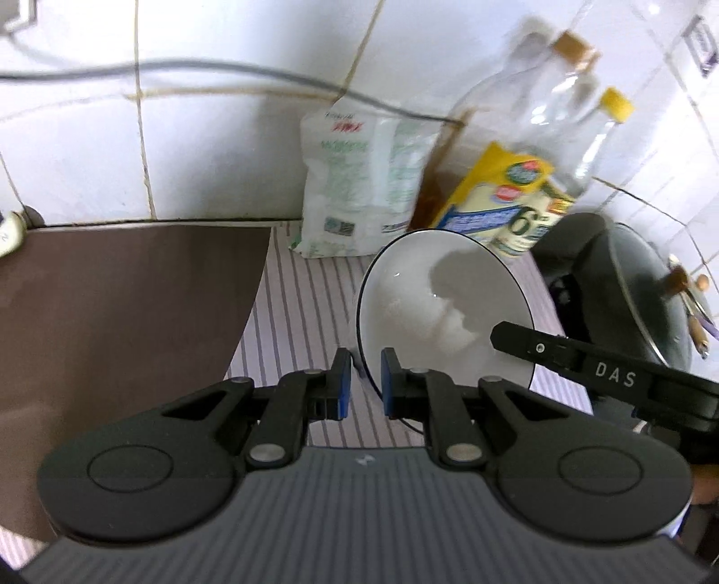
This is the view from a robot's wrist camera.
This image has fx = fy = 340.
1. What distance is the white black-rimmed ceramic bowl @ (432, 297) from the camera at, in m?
The camera is 0.207 m from the white black-rimmed ceramic bowl @ (432, 297).
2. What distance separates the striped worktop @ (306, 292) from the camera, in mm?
Looks like 306 mm.
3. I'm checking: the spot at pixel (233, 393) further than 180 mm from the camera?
No.
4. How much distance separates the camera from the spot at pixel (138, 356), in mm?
About 223 mm from the camera.
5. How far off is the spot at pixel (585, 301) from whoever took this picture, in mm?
Maybe 379 mm.
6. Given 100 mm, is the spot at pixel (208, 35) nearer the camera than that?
No.
